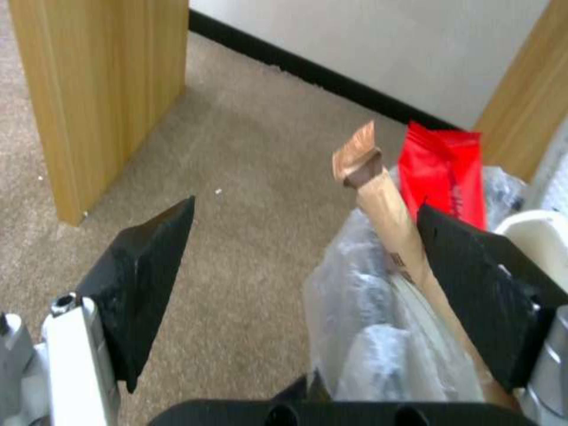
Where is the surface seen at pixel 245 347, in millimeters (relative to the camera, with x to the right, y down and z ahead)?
(-49, 133, 385)

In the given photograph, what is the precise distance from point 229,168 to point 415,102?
2.304 feet

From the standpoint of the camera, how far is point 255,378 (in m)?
0.37

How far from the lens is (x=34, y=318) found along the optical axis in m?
0.34

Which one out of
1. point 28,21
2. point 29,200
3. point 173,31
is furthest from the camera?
point 173,31

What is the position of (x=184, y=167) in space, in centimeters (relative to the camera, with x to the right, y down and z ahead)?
(-18.6, -6.8, 55.0)

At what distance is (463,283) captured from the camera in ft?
0.33

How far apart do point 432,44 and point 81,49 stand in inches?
36.25

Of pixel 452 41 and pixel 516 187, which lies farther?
pixel 452 41

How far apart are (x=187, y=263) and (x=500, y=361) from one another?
40.7cm

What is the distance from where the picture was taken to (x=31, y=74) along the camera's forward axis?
0.32m

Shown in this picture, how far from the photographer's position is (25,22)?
0.982 ft

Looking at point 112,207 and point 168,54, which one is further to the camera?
point 168,54

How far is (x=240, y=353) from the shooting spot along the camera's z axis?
0.38 m

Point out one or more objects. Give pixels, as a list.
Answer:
- paper-wrapped stick (388, 222)
- clear bag liner (367, 336)
- red wrapper (441, 171)

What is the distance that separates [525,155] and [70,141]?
2.248 ft

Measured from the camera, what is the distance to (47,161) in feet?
1.22

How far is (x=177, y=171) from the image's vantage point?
0.54 m
